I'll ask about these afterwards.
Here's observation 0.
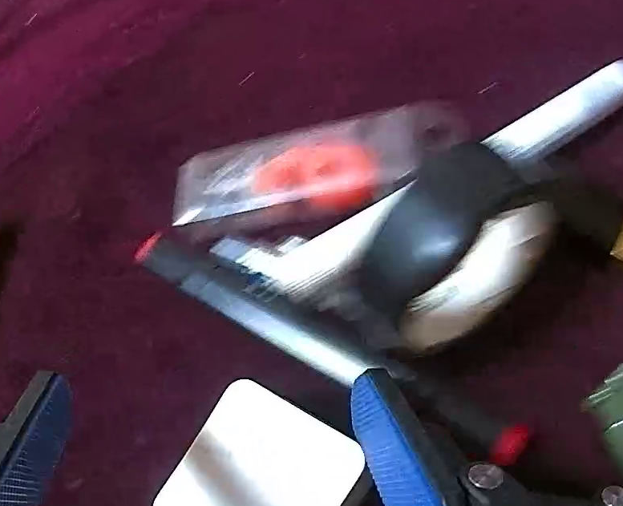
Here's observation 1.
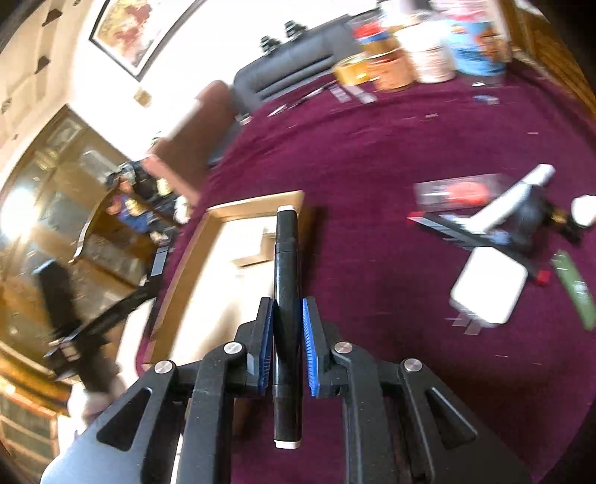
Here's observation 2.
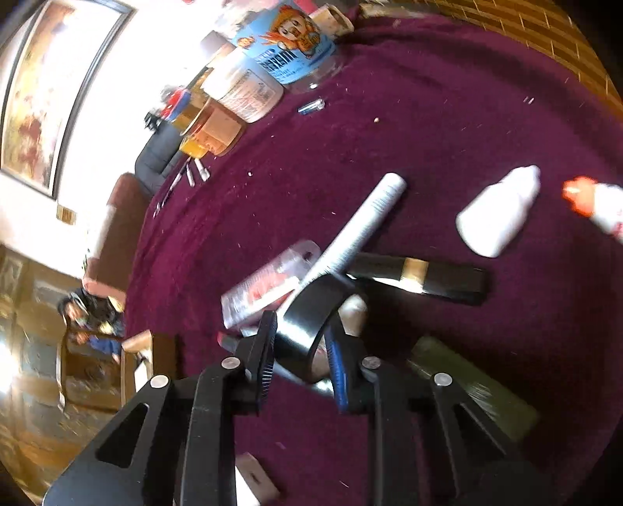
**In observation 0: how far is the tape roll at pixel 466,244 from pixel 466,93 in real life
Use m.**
0.090 metres.

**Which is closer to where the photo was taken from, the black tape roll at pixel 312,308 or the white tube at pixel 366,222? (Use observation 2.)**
The black tape roll.

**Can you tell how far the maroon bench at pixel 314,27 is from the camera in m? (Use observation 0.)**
0.218 metres.

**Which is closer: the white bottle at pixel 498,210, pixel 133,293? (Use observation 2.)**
The white bottle at pixel 498,210.

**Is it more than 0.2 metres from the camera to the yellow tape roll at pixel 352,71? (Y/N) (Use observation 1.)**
Y.

